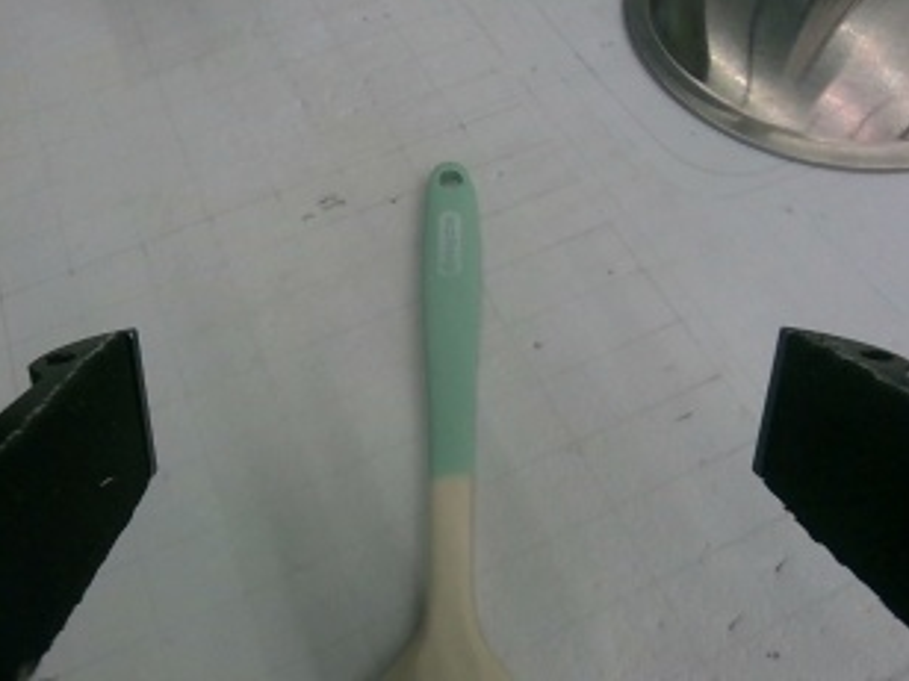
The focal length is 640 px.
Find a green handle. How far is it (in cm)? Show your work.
Pixel: (450, 222)
Endpoints: (426, 319), (479, 319)
Size in pixels = 479 − 426 = 53 px
True size ≈ 1.6 cm
Distance = focal length × true size ÷ size in pixels = 640 × 1.6 ÷ 53 = 19.3 cm
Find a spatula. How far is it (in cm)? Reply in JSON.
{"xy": [447, 632], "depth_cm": 15.2}
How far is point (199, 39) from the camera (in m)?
0.257
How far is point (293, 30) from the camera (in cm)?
25.6
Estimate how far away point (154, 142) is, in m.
0.232
